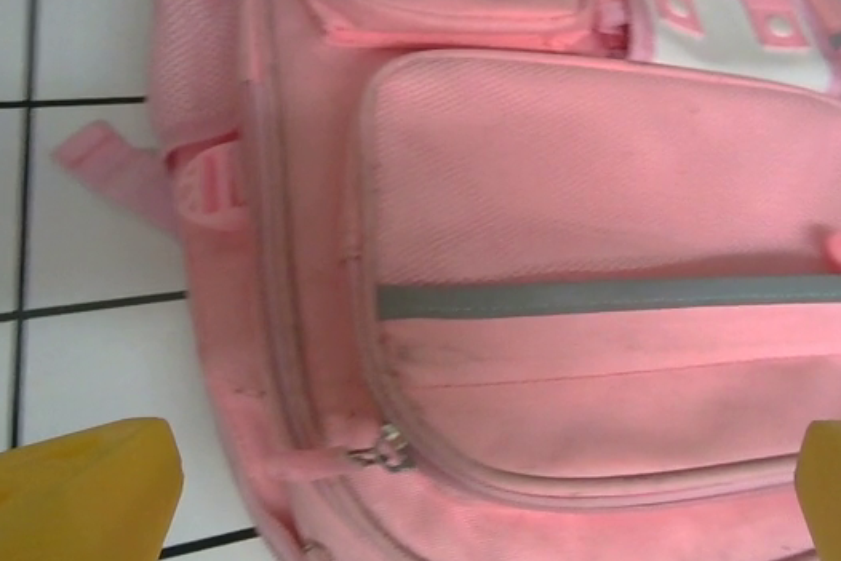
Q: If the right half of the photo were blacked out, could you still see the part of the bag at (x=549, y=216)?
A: no
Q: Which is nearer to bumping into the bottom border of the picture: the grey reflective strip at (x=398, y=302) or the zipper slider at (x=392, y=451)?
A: the zipper slider
